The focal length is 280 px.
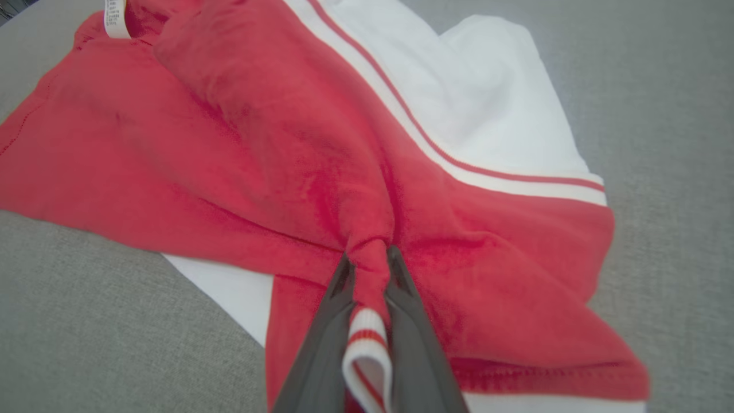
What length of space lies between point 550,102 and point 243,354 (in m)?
0.185

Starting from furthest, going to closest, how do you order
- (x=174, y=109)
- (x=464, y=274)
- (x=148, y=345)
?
(x=174, y=109) > (x=148, y=345) > (x=464, y=274)

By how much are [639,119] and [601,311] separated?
99mm

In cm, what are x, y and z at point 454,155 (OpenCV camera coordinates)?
(4.0, -3.2, 12.8)

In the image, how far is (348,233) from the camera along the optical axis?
0.340ft

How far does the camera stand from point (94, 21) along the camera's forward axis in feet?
0.642

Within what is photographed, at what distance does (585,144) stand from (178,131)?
20.2cm

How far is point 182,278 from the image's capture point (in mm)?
134

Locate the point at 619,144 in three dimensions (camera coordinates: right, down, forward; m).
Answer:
(0.116, -0.037, 0.126)

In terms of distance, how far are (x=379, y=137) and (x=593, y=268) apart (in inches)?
3.71

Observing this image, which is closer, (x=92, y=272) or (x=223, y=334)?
(x=223, y=334)

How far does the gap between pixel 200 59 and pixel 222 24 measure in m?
0.019

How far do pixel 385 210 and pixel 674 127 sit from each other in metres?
0.147

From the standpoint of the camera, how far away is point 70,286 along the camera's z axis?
0.475ft

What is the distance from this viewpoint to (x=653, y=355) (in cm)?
9.3

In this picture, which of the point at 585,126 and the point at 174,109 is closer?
the point at 585,126

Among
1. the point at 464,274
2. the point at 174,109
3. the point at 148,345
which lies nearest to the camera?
the point at 464,274

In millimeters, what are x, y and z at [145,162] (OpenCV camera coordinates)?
(-120, -34, 151)

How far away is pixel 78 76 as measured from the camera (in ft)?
0.582

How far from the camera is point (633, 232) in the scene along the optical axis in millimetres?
109

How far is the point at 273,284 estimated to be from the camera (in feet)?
0.402

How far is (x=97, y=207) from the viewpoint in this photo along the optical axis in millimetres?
150

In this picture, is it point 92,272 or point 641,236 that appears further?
point 92,272
